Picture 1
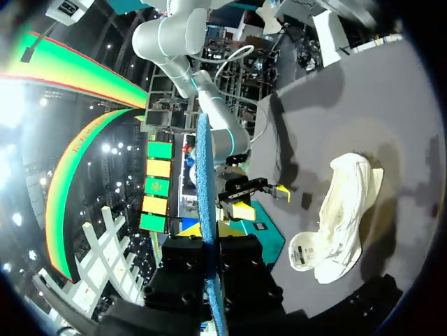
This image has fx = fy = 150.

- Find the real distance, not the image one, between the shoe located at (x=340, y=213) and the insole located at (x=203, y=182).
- That's roughly 31 cm.
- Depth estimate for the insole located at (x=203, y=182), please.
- That's 8 cm.
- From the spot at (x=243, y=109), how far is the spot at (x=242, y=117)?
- It's about 14 cm.
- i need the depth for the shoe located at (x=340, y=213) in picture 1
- Around 22 cm.
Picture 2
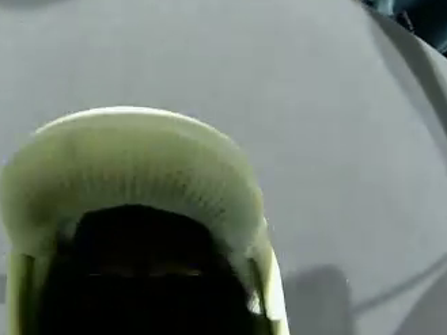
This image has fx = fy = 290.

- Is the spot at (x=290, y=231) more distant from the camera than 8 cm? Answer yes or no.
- Yes.
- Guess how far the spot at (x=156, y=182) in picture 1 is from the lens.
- About 686 cm from the camera.
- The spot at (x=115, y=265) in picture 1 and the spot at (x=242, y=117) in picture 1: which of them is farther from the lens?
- That would be the spot at (x=115, y=265) in picture 1.
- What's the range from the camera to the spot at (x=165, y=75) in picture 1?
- Looks like 197 cm.
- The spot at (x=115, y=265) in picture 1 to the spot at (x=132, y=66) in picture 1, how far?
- Close to 819 cm.
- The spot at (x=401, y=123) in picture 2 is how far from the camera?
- Depth: 24 cm.
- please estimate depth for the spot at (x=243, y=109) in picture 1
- 224 cm or so.
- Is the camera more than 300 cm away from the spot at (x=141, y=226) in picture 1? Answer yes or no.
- Yes.
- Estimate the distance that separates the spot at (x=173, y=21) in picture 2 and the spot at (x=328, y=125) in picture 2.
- Approximately 14 cm.
